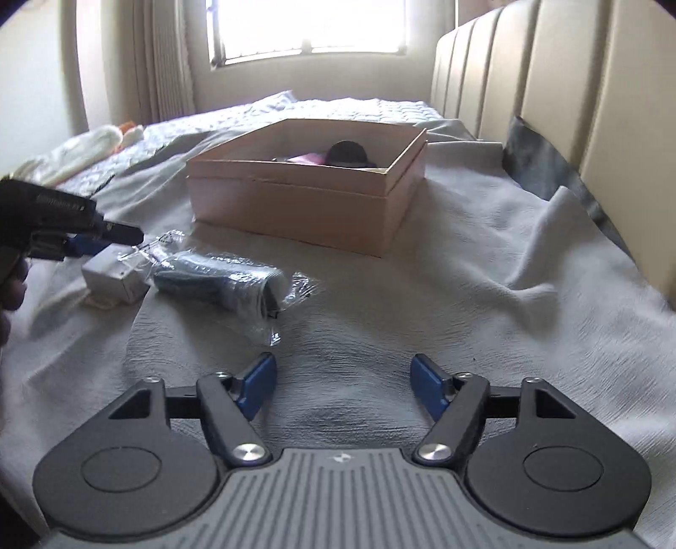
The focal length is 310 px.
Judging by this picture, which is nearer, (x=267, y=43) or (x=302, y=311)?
(x=302, y=311)

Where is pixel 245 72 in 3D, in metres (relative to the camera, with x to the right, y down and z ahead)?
(-0.694, -1.502, 1.800)

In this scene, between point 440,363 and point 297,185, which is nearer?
point 440,363

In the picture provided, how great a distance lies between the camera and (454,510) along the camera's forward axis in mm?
41

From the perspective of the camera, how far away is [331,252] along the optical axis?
0.24 meters

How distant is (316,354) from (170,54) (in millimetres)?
2523

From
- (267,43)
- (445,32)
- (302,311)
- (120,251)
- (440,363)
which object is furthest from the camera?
(267,43)

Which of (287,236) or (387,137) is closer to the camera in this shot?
(287,236)

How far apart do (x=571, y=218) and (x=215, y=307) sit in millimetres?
276

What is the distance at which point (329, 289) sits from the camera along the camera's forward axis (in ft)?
0.67

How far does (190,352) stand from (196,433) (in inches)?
2.29

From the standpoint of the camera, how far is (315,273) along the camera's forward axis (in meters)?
0.22

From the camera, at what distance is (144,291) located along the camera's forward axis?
0.668 feet

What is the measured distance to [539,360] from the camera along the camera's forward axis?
0.15 m

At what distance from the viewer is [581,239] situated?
0.649 feet

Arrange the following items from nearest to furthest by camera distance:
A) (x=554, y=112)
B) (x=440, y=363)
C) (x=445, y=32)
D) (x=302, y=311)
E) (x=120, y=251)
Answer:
(x=440, y=363) → (x=302, y=311) → (x=120, y=251) → (x=554, y=112) → (x=445, y=32)

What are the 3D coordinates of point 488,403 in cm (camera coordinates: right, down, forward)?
(4.2, 3.5, 8.0)

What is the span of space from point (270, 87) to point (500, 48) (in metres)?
1.93

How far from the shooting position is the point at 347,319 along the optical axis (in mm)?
182

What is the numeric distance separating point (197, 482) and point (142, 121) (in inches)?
108.14

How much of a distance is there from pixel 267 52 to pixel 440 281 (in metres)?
2.34

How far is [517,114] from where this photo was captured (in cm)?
37.7

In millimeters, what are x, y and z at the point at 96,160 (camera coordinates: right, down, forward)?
(-795, -397, 722)
